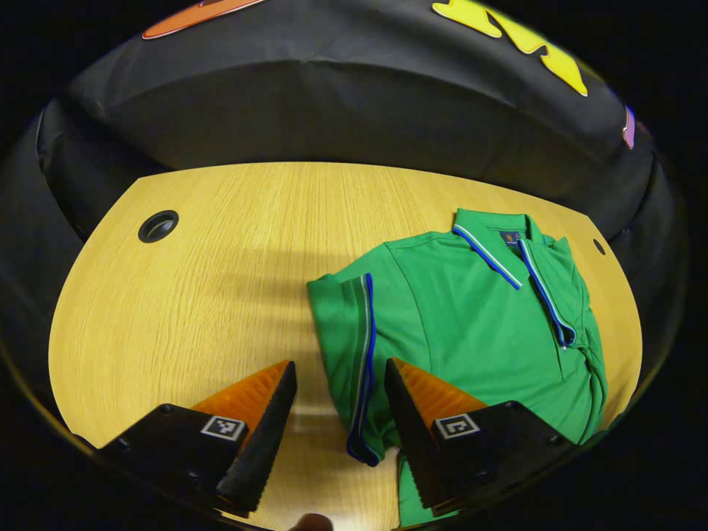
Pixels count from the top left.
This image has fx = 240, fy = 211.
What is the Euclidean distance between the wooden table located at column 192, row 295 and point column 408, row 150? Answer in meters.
It comes to 0.33 m.
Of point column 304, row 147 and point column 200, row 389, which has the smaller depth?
Point column 200, row 389 is nearer.
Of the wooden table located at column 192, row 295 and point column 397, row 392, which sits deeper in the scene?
The farther one is the wooden table located at column 192, row 295.
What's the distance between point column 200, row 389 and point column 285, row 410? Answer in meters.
~0.08 m
